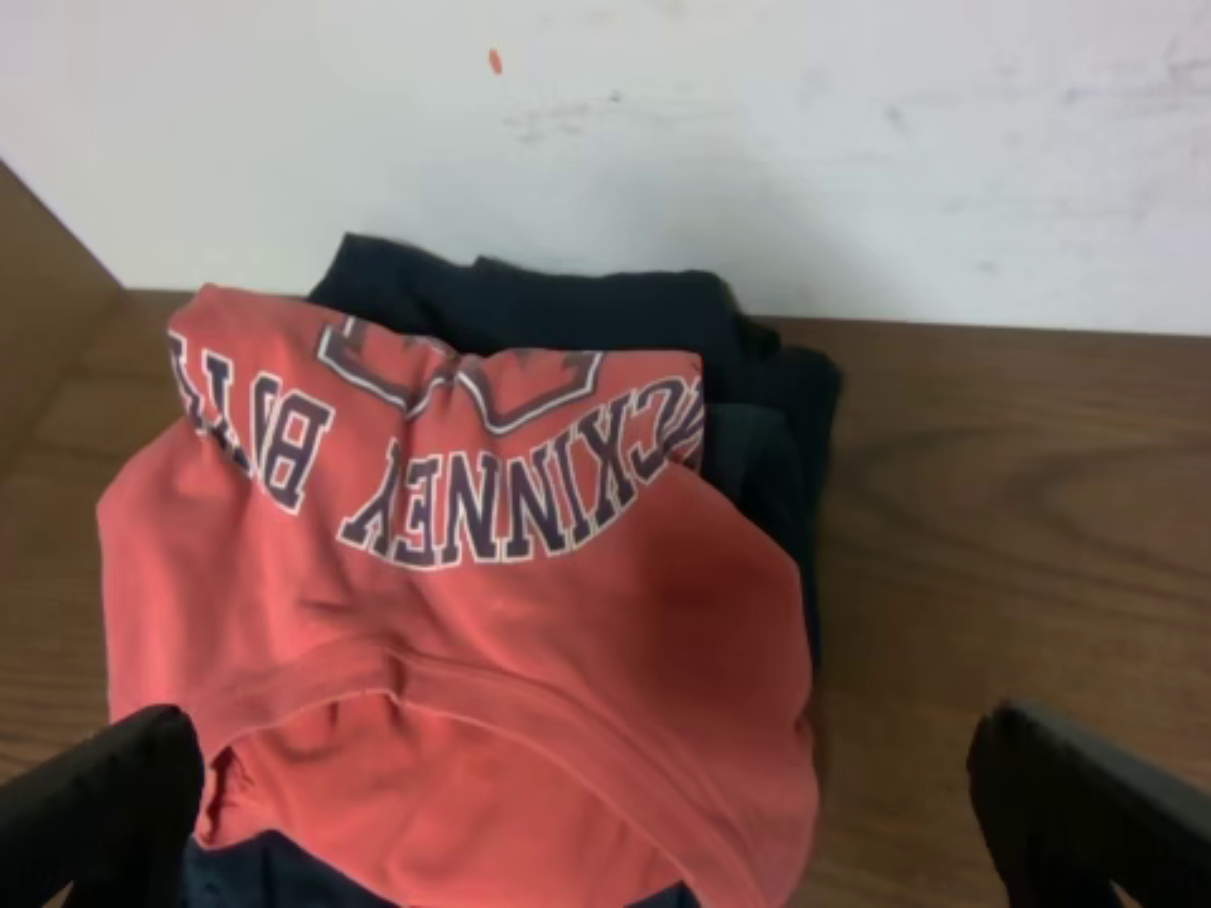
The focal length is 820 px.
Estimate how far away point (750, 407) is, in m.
0.34
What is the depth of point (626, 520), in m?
0.29
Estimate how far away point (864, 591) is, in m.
0.38
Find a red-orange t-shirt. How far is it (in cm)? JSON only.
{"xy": [450, 604], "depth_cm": 30.3}
